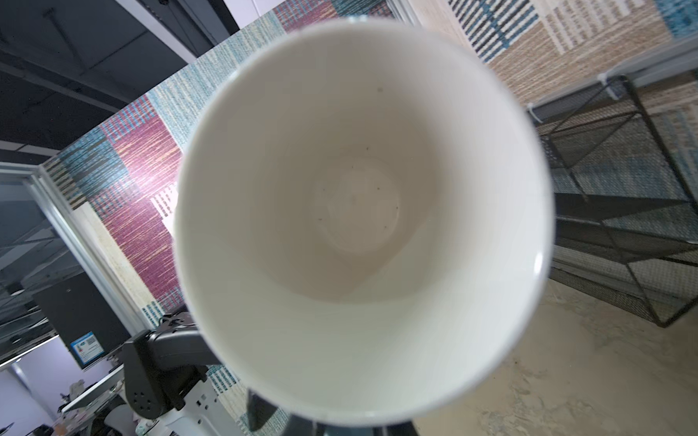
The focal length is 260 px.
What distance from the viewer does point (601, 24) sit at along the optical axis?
35.6 centimetres

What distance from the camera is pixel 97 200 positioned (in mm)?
689

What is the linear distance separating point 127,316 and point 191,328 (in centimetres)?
51.6

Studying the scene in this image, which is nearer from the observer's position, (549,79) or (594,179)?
(549,79)

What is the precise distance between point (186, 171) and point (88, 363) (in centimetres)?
102.9

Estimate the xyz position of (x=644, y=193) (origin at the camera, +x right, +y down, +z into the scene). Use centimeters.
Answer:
(49.6, -3.8, 44.0)

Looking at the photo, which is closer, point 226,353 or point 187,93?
point 226,353

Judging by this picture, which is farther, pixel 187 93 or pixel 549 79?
pixel 187 93

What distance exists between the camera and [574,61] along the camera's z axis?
1.349 ft

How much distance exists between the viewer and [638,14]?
0.320 meters

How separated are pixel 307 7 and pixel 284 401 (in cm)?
84.7

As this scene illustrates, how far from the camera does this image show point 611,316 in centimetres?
49.9

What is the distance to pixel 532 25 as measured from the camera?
0.434 metres

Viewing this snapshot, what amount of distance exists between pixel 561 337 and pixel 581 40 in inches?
19.29

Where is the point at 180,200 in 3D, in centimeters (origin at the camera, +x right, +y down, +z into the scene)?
(-4.2, -0.4, 6.5)

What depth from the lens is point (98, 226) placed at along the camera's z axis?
695 mm

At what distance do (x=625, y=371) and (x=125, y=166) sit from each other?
111.4cm

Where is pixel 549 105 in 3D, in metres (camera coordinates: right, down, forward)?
(0.338, -0.177, 0.439)

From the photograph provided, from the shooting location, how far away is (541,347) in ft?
1.739

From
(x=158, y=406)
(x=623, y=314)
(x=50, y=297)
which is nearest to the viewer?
(x=158, y=406)

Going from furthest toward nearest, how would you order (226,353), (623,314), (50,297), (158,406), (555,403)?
(50,297) → (623,314) → (555,403) → (158,406) → (226,353)

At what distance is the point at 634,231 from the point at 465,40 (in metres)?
0.471

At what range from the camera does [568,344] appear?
503 mm
